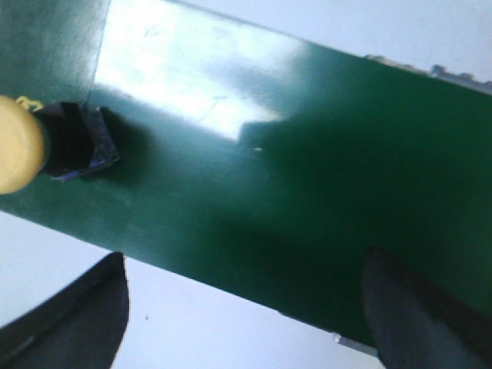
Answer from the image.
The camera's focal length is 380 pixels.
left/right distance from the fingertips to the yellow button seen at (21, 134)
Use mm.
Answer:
left by 84mm
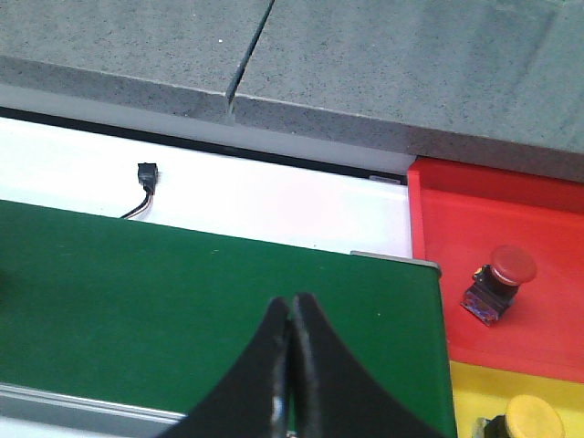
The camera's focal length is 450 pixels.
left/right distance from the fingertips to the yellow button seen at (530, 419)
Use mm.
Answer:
right by 155mm
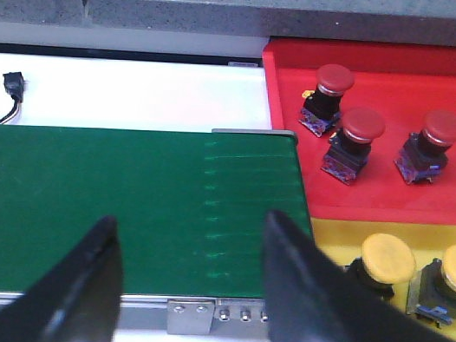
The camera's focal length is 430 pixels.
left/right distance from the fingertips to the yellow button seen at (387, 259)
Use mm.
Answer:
right by 137mm
